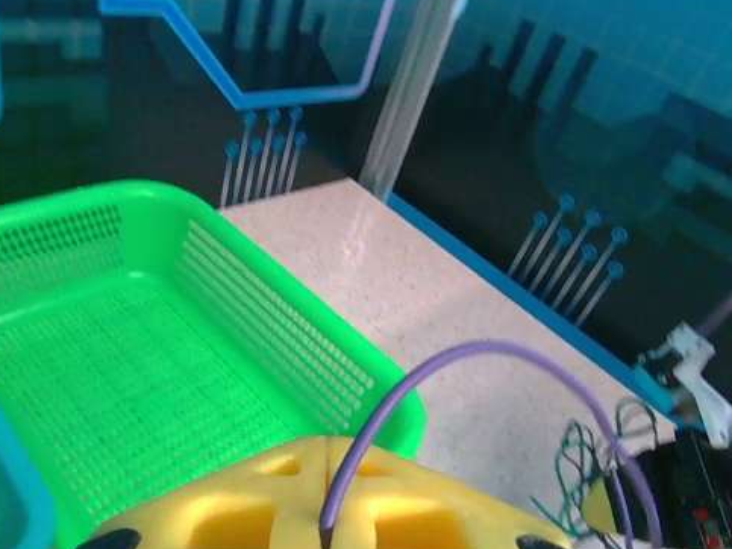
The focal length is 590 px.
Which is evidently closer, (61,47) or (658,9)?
(61,47)

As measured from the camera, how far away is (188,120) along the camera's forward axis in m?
0.626

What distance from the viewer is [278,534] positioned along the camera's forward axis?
0.211 ft

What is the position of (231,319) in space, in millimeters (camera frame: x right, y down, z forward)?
(-129, 43, 559)

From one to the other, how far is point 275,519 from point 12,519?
0.309 metres

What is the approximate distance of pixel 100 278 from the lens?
569mm

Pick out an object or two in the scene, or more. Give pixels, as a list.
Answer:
- purple strand (485,346)

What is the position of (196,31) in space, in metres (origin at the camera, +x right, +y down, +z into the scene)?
(-0.169, -0.243, 0.567)

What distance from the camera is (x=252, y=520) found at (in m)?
0.072

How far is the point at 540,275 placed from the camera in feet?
2.642

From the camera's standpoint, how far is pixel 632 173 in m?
0.689

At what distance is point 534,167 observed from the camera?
0.769 metres

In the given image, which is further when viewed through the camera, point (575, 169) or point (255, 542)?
point (575, 169)

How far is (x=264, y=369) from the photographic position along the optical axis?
0.541 meters

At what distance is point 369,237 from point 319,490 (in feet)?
2.381

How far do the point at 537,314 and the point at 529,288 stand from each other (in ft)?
0.161

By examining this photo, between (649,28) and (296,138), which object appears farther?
(296,138)

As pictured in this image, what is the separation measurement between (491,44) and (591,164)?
200 mm
